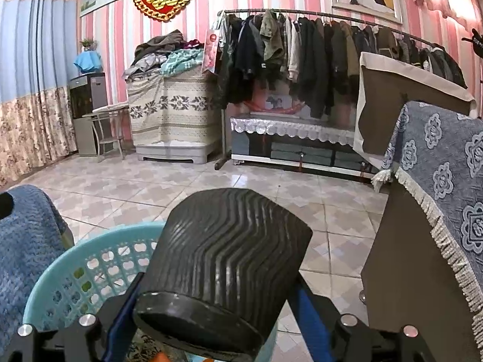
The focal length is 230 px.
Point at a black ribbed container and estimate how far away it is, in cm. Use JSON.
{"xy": [217, 283], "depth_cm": 8.0}
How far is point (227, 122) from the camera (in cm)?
198.1
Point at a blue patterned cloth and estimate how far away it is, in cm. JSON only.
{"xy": [25, 230], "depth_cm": 30.2}
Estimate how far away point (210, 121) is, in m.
1.890
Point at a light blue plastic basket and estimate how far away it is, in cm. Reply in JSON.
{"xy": [99, 267], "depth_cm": 27.3}
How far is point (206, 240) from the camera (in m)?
0.091
